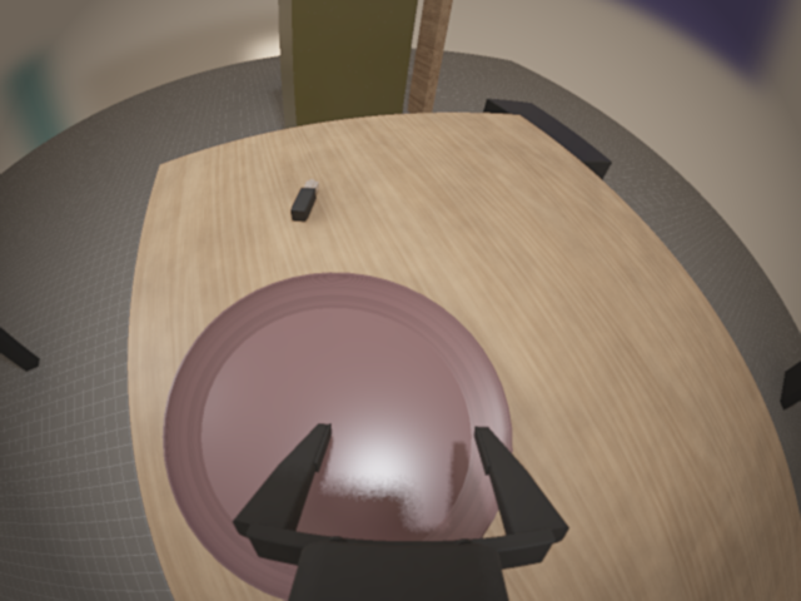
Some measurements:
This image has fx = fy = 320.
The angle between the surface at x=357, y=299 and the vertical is 56 degrees.
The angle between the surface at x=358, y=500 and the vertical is 90 degrees.
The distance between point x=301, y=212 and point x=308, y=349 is 12.3 cm.
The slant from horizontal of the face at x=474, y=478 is 33 degrees.
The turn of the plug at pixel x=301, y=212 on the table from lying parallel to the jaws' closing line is 87 degrees.
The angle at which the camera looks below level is 55 degrees.
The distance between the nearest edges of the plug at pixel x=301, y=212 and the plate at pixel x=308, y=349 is 7.3 cm.
